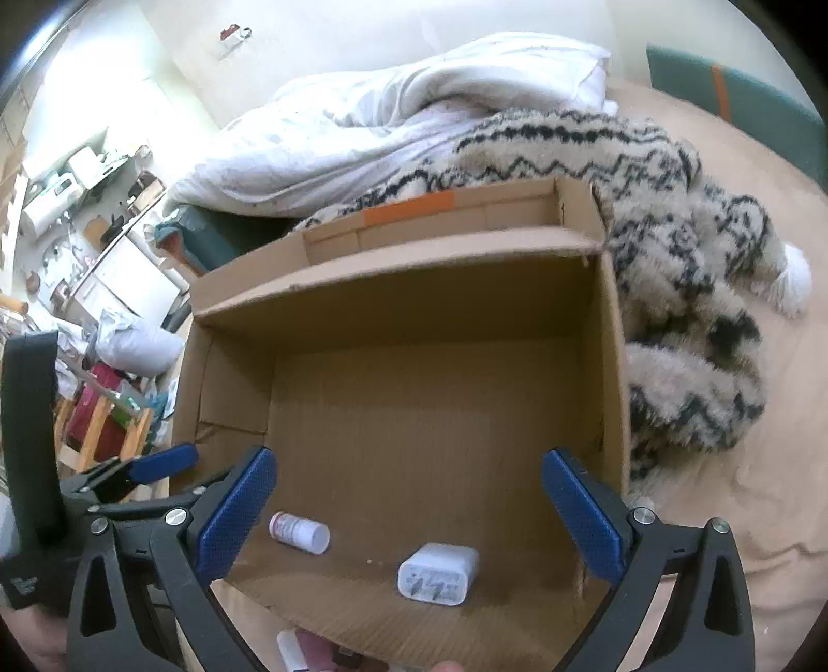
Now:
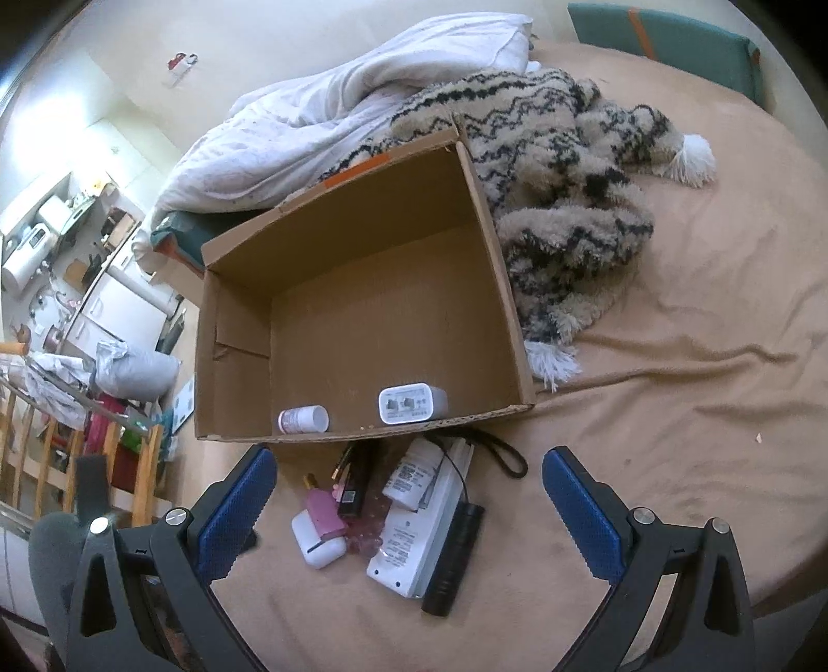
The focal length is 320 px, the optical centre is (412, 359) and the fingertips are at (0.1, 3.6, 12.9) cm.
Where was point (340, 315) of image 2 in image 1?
[361, 416]
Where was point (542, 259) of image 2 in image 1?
[641, 425]
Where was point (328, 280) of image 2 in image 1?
[352, 361]
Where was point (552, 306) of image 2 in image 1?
[633, 483]
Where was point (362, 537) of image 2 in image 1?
out of view
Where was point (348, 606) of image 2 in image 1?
out of view
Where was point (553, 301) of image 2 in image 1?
[635, 475]
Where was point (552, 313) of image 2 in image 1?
[632, 494]
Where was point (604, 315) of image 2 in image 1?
[679, 493]
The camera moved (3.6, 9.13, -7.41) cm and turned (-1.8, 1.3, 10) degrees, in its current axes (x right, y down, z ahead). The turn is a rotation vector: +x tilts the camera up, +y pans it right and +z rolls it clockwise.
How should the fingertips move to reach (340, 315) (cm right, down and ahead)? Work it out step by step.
Same point in image 1: (361, 416)
Lens distortion: small
Without the rotation = (361, 416) rotated by (1.8, -1.3, -10) degrees = (364, 414)
Shift in y = 414 - 315 = 99 px
Pixels from centre = 414 - 359 = 55 px
Depth = (focal length * move down - pixels from centre * move ahead) / shift = (320 * 9.13 - 55 * (-7.41)) / 99 = (2921.6 - (-407.55)) / 99 = 3329.15 / 99 = 33.6 cm
Right of the camera ~ -7.7 cm
Down from the camera ~ -4.7 cm
Offset = (right, down, depth) - fingertips = (-7.7, -4.7, 33.6) - (0.1, 3.6, 12.9) = (-7.8, -8.3, 20.7) cm
Would closing now pinch that exact spot? no
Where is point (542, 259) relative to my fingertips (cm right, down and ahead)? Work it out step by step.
Same point in image 1: (641, 425)
Lens distortion: too large to triangulate
Depth ~ 23.3 cm
Right of the camera ~ 10.5 cm
Down from the camera ~ -8.1 cm
Offset = (right, down, depth) - fingertips = (10.5, -8.1, 23.3) - (0.1, 3.6, 12.9) = (10.4, -11.7, 10.4) cm
Would closing now pinch that exact spot? no
